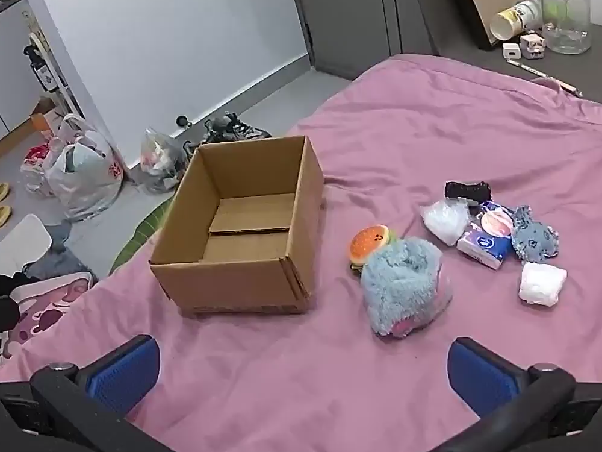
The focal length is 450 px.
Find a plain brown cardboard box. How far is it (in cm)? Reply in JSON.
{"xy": [241, 229], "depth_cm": 60.6}
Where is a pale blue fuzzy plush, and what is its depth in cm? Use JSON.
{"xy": [401, 272], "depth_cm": 42.4}
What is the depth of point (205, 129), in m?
1.59
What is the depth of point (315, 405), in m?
0.41
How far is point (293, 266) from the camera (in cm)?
44.3
